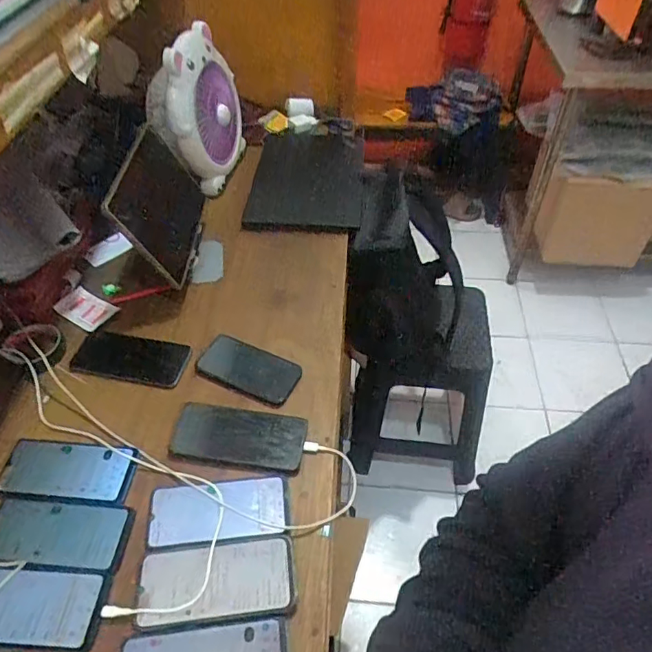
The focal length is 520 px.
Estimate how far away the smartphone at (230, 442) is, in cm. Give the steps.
Opposite edges: (173, 429), (303, 448)
Actual size across the line of sight ≈ 17.1 cm
Apparent size = √((303 - 173)² + (448 - 429)²) = 131 px
Depth = focal length · actual size / apparent size = 520 · 17.1 / 131 = 67.9 cm
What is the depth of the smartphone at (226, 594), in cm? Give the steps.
Opposite edges: (137, 591), (291, 574)
Actual size across the line of sight ≈ 16.8 cm
Apparent size = √((291 - 137)² + (591 - 574)²) = 155 px
Depth = focal length · actual size / apparent size = 520 · 16.8 / 155 = 56.4 cm
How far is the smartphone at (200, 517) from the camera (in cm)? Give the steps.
Opposite edges: (149, 519), (285, 505)
Actual size across the line of sight ≈ 16.3 cm
Apparent size = √((285 - 149)² + (519 - 505)²) = 137 px
Depth = focal length · actual size / apparent size = 520 · 16.3 / 137 = 61.9 cm
